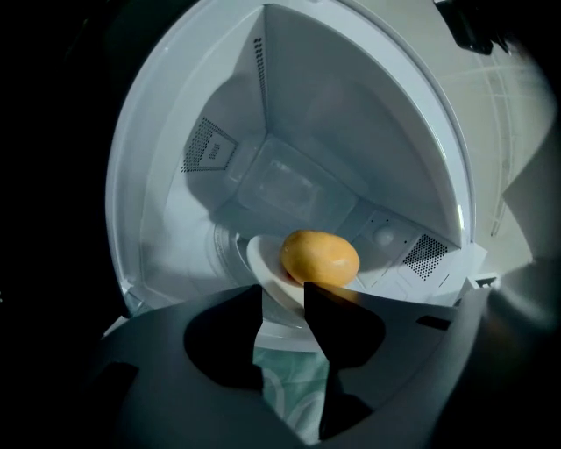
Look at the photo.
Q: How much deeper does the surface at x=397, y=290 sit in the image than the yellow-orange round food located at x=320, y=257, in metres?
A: Around 0.035 m, I think.
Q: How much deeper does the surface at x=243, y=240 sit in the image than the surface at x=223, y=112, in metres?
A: Around 0.083 m, I think.
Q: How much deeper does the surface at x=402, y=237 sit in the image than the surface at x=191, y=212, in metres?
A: Around 0.043 m, I think.
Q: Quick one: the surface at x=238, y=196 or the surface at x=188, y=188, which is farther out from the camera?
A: The surface at x=238, y=196 is deeper.
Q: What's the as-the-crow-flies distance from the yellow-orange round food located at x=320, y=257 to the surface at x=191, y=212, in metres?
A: Around 0.146 m, point to point.
